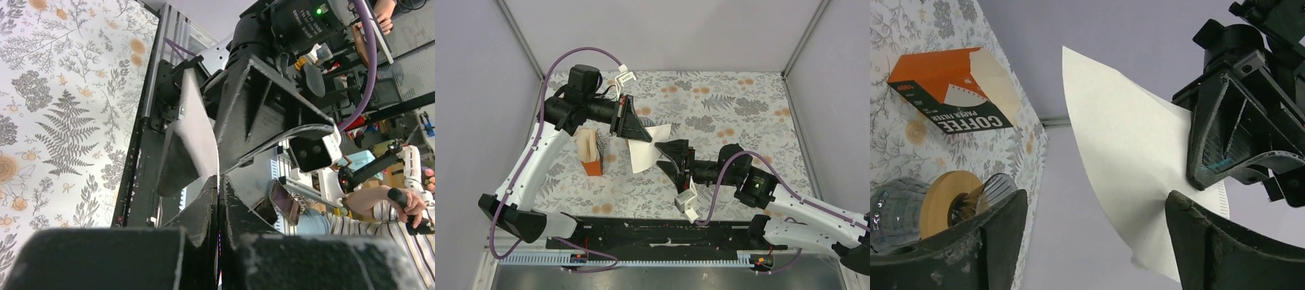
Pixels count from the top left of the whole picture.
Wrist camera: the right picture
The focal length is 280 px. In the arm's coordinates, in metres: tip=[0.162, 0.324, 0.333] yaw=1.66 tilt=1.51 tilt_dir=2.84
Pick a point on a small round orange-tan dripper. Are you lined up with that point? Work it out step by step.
Small round orange-tan dripper: at (941, 204)
Going straight down, the gripper lands at: (1094, 194)
Gap right in the image ≈ 0.146 m, after correcting for the viewing angle (in raw pixels, the point is left of the landing spot)
Gap up in the image ≈ 0.021 m, after correcting for the viewing angle (in raw pixels, the point is below the landing spot)
Image right, in the arm's axes = (cos(yaw), sin(yaw)) = (cos(1.66), sin(1.66)) = (-0.089, 0.996)
Image up, in the arm's axes = (-sin(yaw), cos(yaw)) = (-0.996, -0.089)
Move = gap right * image right + gap up * image up = 0.146 * (-0.089, 0.996) + 0.021 * (-0.996, -0.089) = (-0.034, 0.144) m
Target = tip + move = (0.162, 0.324) + (-0.034, 0.144) = (0.128, 0.468) m
Length of the move = sqrt((-0.034)^2 + 0.144^2) = 0.148 m
Lined up (within 0.02 m)? 0.148 >= 0.02, so no
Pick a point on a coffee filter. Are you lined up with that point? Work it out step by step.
Coffee filter: at (1135, 161)
Going straight down, the gripper lands at: (1094, 194)
Gap right in the image ≈ -0.013 m, after correcting for the viewing angle (in raw pixels, the point is right of the landing spot)
Gap up in the image ≈ 0.013 m
Image right, in the arm's axes = (cos(yaw), sin(yaw)) = (cos(1.66), sin(1.66)) = (-0.089, 0.996)
Image up, in the arm's axes = (-sin(yaw), cos(yaw)) = (-0.996, -0.089)
Move = gap right * image right + gap up * image up = -0.013 * (-0.089, 0.996) + 0.013 * (-0.996, -0.089) = (-0.012, -0.014) m
Target = tip + move = (0.162, 0.324) + (-0.012, -0.014) = (0.150, 0.310) m
Length of the move = sqrt((-0.012)^2 + (-0.014)^2) = 0.018 m
Lined up (within 0.02 m)? 0.018 < 0.02, so yes
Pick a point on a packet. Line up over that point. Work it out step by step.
Packet: at (952, 89)
Going straight down, the gripper lands at: (1094, 194)
Gap right in the image ≈ 0.164 m, after correcting for the viewing angle (in raw pixels, the point is left of the landing spot)
Gap up in the image ≈ 0.185 m
Image right, in the arm's axes = (cos(yaw), sin(yaw)) = (cos(1.66), sin(1.66)) = (-0.089, 0.996)
Image up, in the arm's axes = (-sin(yaw), cos(yaw)) = (-0.996, -0.089)
Move = gap right * image right + gap up * image up = 0.164 * (-0.089, 0.996) + 0.185 * (-0.996, -0.089) = (-0.199, 0.147) m
Target = tip + move = (0.162, 0.324) + (-0.199, 0.147) = (-0.037, 0.471) m
Length of the move = sqrt((-0.199)^2 + 0.147^2) = 0.247 m
Lined up before moving (within 0.02 m)? 0.247 >= 0.02, so no
